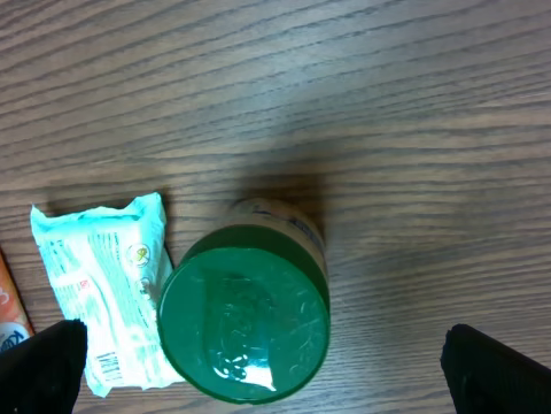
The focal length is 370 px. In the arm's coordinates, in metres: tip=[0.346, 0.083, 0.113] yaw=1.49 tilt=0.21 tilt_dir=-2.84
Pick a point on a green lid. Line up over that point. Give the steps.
Green lid: at (243, 314)
Where the gripper would land: (276, 283)
Gap right in the picture ≈ -0.011 m
Gap up in the picture ≈ -0.012 m
Picture right, in the arm's axes = (cos(yaw), sin(yaw)) = (cos(1.49), sin(1.49)) = (0.081, 0.997)
Picture up, in the arm's axes = (-sin(yaw), cos(yaw)) = (-0.997, 0.081)
Move = gap right × picture right + gap up × picture up = -0.011 × (0.081, 0.997) + (-0.012) × (-0.997, 0.081) = (0.011, -0.012) m
Target = tip + move = (0.346, 0.083) + (0.011, -0.012) = (0.357, 0.071) m
Distance to move = √(0.011² + (-0.012)²) = 0.016 m
Already lined up (within 0.02 m)? 0.016 < 0.02, so yes
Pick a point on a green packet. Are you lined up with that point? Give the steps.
Green packet: at (101, 243)
Where the gripper would land: (276, 283)
Gap right in the picture ≈ -0.097 m
Gap up in the picture ≈ -0.009 m, after correcting for the viewing angle (in raw pixels, the point is above the landing spot)
Picture right, in the arm's axes = (cos(yaw), sin(yaw)) = (cos(1.49), sin(1.49)) = (0.081, 0.997)
Picture up, in the arm's axes = (-sin(yaw), cos(yaw)) = (-0.997, 0.081)
Move = gap right × picture right + gap up × picture up = -0.097 × (0.081, 0.997) + (-0.009) × (-0.997, 0.081) = (0.001, -0.097) m
Target = tip + move = (0.346, 0.083) + (0.001, -0.097) = (0.347, -0.014) m
Distance to move = √(0.001² + (-0.097)²) = 0.097 m
Lined up (within 0.02 m)? 0.097 ≥ 0.02, so no
